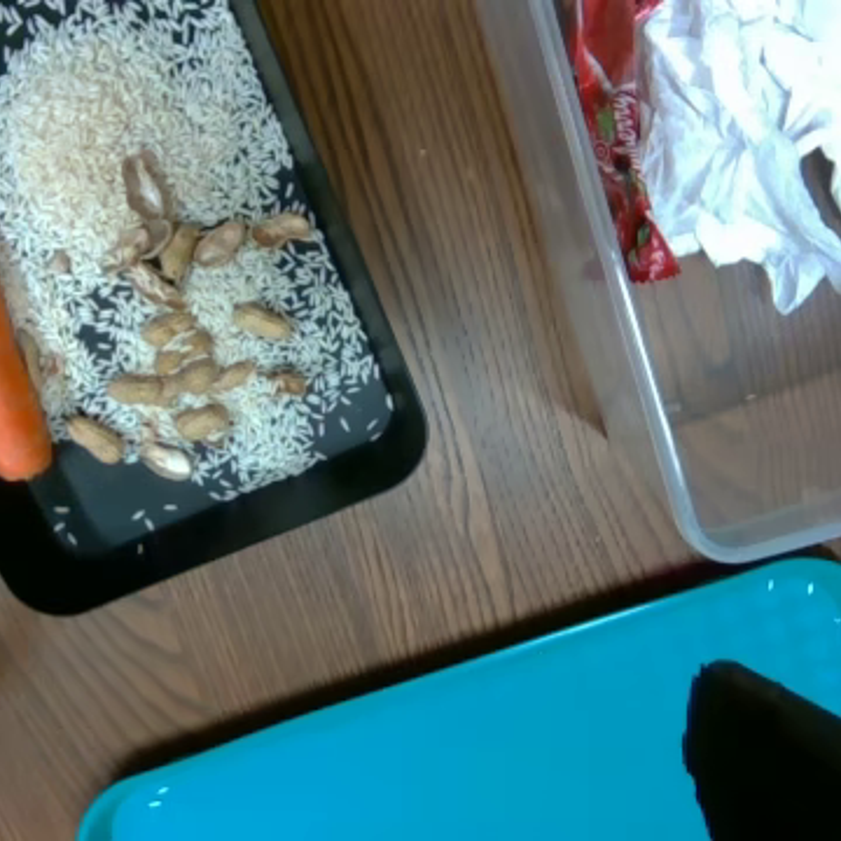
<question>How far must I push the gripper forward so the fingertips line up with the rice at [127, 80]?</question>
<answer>0.254 metres.</answer>
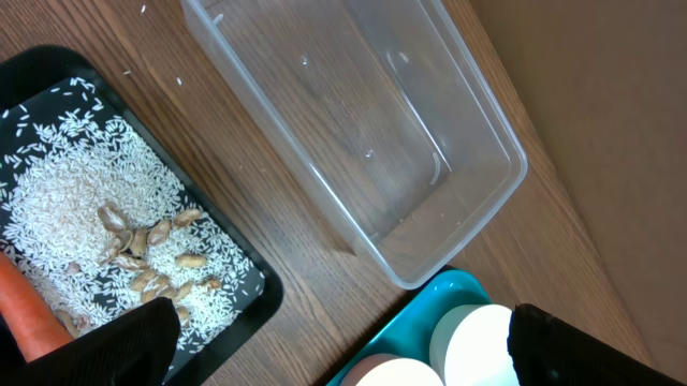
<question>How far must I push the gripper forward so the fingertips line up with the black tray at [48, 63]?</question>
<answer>0.205 metres.</answer>
